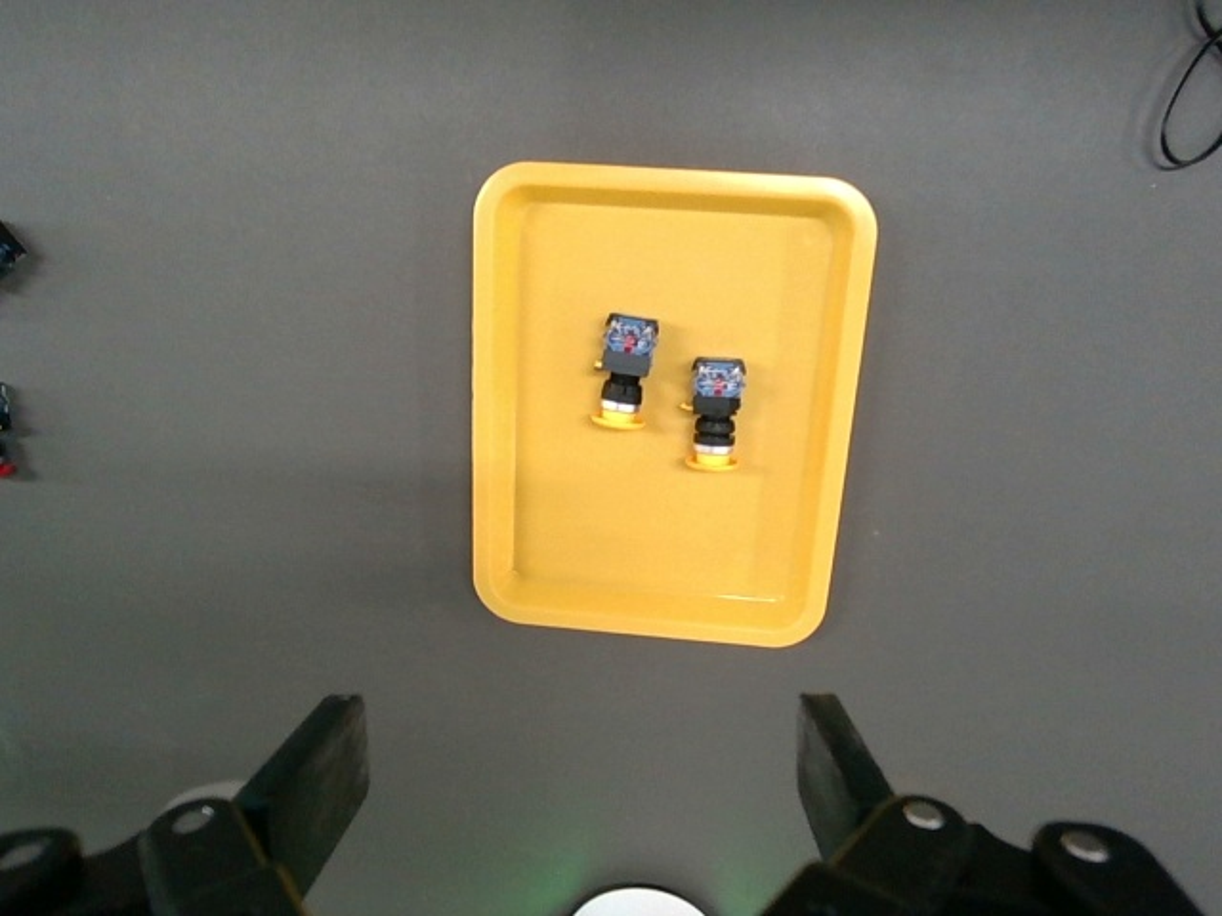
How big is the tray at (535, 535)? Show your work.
True size ≈ 33.4 cm
Edges: (645, 633), (678, 171)
Apparent size = √((678 - 645)² + (633 - 171)²) = 463 px
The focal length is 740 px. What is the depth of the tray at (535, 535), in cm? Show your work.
Distance = focal length × true size / apparent size = 740 × 33.4 / 463 = 53.4 cm
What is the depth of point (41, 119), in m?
0.536
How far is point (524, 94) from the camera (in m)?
0.498
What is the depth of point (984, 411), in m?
0.521
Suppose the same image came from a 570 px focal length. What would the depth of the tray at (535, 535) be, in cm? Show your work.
Distance = focal length × true size / apparent size = 570 × 33.4 / 463 = 41.1 cm
